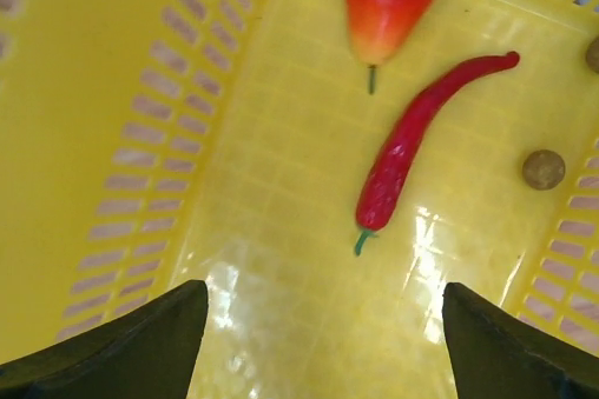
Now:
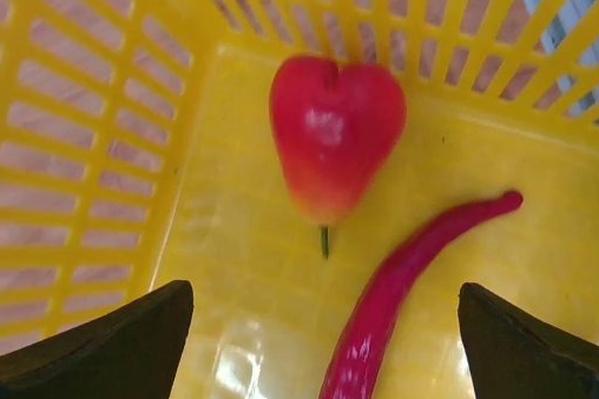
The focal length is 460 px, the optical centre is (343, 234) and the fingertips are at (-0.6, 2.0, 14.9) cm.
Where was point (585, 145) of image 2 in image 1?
[566, 20]
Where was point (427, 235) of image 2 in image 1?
[449, 77]
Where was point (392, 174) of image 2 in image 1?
[424, 36]
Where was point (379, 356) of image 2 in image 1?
[409, 160]
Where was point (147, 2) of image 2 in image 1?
out of view
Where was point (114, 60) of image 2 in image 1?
out of view
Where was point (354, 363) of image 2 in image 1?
[393, 159]
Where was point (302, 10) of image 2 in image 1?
out of view
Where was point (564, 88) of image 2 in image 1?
out of view
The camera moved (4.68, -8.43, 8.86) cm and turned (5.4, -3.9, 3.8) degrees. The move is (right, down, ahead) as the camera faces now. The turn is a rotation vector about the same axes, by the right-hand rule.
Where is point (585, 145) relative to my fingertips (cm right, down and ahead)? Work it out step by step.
Match in image 1: (566, 20)
Lens distortion: small
Without the rotation = (566, 20) rotated by (-5.4, 3.9, -3.8) degrees = (583, 49)
Shift in y = 49 - 145 = -96 px
Pixels from centre = 49 - 234 = -185 px
Depth = (focal length · move down - pixels from centre · move ahead) / shift = (460 · (-8.43) - (-185) · 8.86) / (-96) = (-3877.8 - (-1639.1)) / (-96) = -2238.7 / (-96) = 23.3 cm
Right of the camera ≈ 12.4 cm
Down from the camera ≈ -4.6 cm
Offset = (right, down, depth) - fingertips = (12.4, -4.6, 23.3) - (-0.6, 2.0, 14.9) = (13.0, -6.6, 8.4) cm
Between the fingers? no
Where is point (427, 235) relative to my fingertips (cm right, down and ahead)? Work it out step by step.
Match in image 1: (449, 77)
Lens distortion: small
Without the rotation = (449, 77) rotated by (-5.4, 3.9, -3.8) degrees = (470, 114)
Shift in y = 114 - 235 = -121 px
Pixels from centre = 114 - 234 = -120 px
Depth = (focal length · move down - pixels from centre · move ahead) / shift = (460 · (-8.43) - (-120) · 8.86) / (-121) = (-3877.8 - (-1063.2)) / (-121) = -2814.6 / (-121) = 23.3 cm
Right of the camera = (x - centre x) · depth / focal length = (427 - 343) · 23.3 / 460 = 4.3 cm
Down from the camera = (y - centre y) · depth / focal length = (235 - 234) · 23.3 / 460 = 0.1 cm
Offset = (right, down, depth) - fingertips = (4.3, 0.1, 23.3) - (-0.6, 2.0, 14.9) = (4.9, -1.9, 8.4) cm
Between the fingers? no
